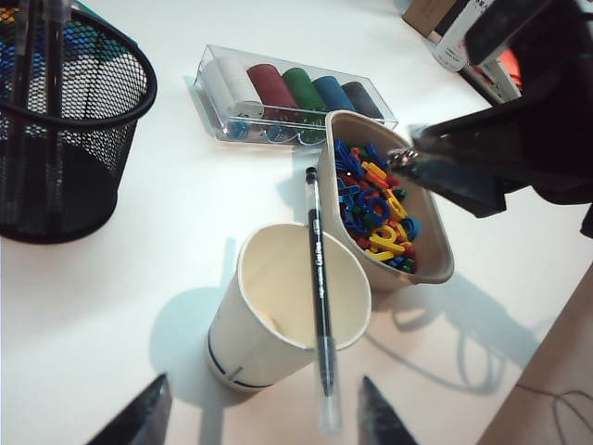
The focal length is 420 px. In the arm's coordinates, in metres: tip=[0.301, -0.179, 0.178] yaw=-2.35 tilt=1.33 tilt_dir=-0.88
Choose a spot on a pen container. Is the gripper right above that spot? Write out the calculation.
Pen container: at (62, 157)
Where the gripper would land: below the picture
Offset right in the picture ≈ -0.091 m
Offset up in the picture ≈ 0.128 m
Picture right, in the arm's axes = (cos(yaw), sin(yaw)) = (cos(-2.35), sin(-2.35)) = (-0.703, -0.711)
Picture up, in the arm's axes = (-sin(yaw), cos(yaw)) = (0.711, -0.703)
Move = offset right × picture right + offset up × picture up = -0.091 × (-0.703, -0.711) + 0.128 × (0.711, -0.703) = (0.155, -0.025) m
Target = tip + move = (0.301, -0.179) + (0.155, -0.025) = (0.456, -0.204) m
Length of the move = √(0.155² + (-0.025)²) = 0.157 m
Lined up (within 0.02 m)? 0.157 ≥ 0.02, so no
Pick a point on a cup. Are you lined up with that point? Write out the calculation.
Cup: at (262, 328)
Where the gripper would land: below the picture
Offset right in the picture ≈ 0.017 m
Offset up in the picture ≈ 0.056 m
Picture right, in the arm's axes = (cos(yaw), sin(yaw)) = (cos(-2.35), sin(-2.35)) = (-0.703, -0.711)
Picture up, in the arm's axes = (-sin(yaw), cos(yaw)) = (0.711, -0.703)
Move = offset right × picture right + offset up × picture up = 0.017 × (-0.703, -0.711) + 0.056 × (0.711, -0.703) = (0.028, -0.051) m
Target = tip + move = (0.301, -0.179) + (0.028, -0.051) = (0.329, -0.230) m
Length of the move = √(0.028² + (-0.051)²) = 0.058 m
Lined up (within 0.02 m)? 0.058 ≥ 0.02, so no
